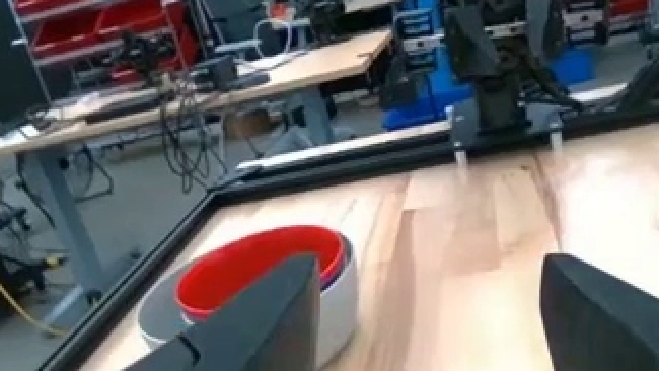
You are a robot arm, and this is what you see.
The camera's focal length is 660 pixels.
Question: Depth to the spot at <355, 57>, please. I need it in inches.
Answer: It's 96.7 inches away.

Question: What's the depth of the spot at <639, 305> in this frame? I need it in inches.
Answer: It's roughly 3.2 inches from the lens.

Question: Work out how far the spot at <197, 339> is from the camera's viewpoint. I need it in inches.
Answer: The camera is 3.0 inches from the spot at <197, 339>.

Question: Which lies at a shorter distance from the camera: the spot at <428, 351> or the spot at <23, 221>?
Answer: That would be the spot at <428, 351>.

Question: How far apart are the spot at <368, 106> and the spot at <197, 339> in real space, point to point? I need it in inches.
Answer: Somewhere around 120.6 inches.

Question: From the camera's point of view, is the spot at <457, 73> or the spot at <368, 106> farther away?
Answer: The spot at <368, 106> is further away.

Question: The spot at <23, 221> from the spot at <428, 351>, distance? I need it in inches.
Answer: It comes to 133.8 inches.

